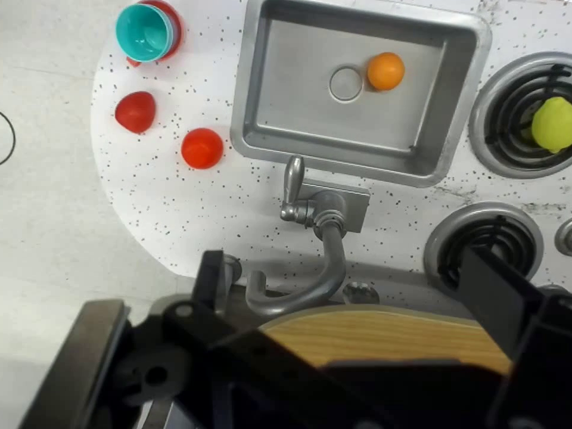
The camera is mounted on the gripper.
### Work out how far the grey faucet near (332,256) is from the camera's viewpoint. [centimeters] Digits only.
40.6

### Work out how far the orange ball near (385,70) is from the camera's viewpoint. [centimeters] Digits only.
49.8

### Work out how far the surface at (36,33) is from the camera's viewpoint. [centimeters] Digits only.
98.6

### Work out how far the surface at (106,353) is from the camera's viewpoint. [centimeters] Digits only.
9.4

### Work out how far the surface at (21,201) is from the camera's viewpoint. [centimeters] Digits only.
114.3

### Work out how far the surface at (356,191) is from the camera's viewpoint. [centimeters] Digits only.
50.9

